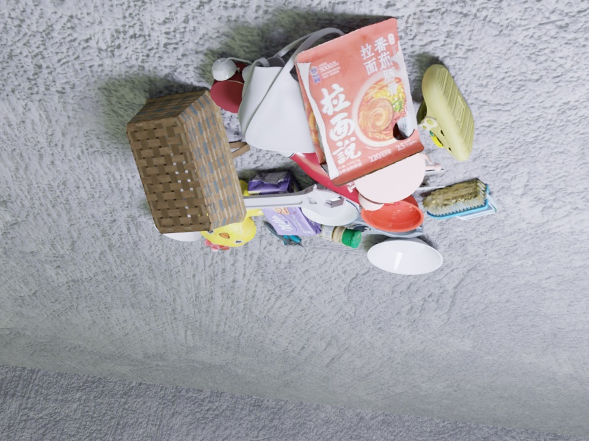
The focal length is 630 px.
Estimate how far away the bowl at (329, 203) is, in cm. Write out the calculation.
Edge pixels: (307, 193), (358, 217)
Physical span ≈ 11.6 cm
Span in the image = √((358 - 307)² + (217 - 193)²) = 56 px
Distance from the camera = focal length · physical span / span in the image = 630 · 11.6 / 56 = 130.5 cm
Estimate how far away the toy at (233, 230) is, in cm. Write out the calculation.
Edge pixels: (247, 186), (204, 243)
Physical span ≈ 15.5 cm
Span in the image = √((247 - 204)² + (243 - 186)²) = 71 px
Distance from the camera = focal length · physical span / span in the image = 630 · 15.5 / 71 = 137.5 cm
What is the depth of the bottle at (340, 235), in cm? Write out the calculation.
Edge pixels: (321, 230), (362, 240)
Physical span ≈ 9.3 cm
Span in the image = √((362 - 321)² + (240 - 230)²) = 42 px
Distance from the camera = focal length · physical span / span in the image = 630 · 9.3 / 42 = 139.5 cm
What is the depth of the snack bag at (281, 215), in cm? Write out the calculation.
Edge pixels: (262, 171), (307, 236)
Physical span ≈ 16.8 cm
Span in the image = √((307 - 262)² + (236 - 171)²) = 79 px
Distance from the camera = focal length · physical span / span in the image = 630 · 16.8 / 79 = 134.0 cm
